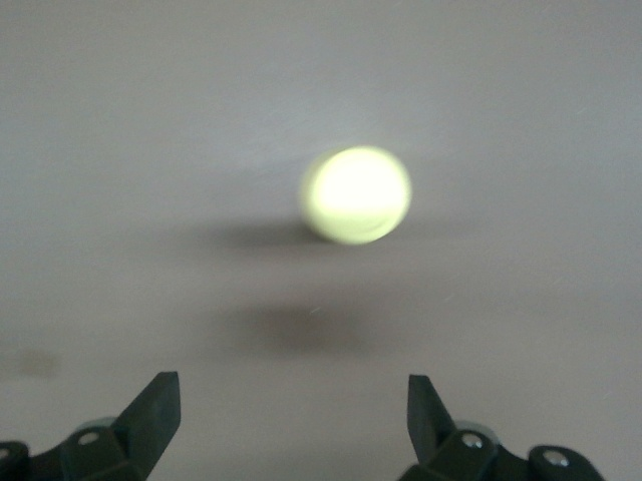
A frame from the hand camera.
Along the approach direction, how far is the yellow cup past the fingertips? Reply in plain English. 2.9 inches forward.
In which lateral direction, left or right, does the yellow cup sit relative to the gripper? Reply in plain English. For the yellow cup, it's right.
